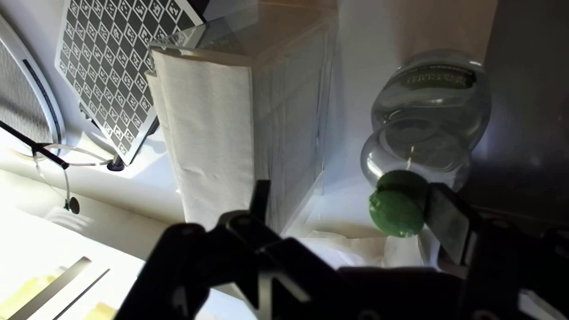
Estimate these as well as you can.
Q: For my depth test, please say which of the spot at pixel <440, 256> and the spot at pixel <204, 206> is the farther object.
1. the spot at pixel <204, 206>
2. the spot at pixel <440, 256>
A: 2. the spot at pixel <440, 256>
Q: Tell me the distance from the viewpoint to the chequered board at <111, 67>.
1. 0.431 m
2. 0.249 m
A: 1. 0.431 m
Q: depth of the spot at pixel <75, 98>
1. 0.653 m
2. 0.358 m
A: 1. 0.653 m
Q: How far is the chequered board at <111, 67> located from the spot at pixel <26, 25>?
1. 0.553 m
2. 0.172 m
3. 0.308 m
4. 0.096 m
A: 3. 0.308 m
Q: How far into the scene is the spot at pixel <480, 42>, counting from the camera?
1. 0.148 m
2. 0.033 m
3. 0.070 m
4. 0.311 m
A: 4. 0.311 m
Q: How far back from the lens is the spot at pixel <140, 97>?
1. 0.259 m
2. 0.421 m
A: 2. 0.421 m
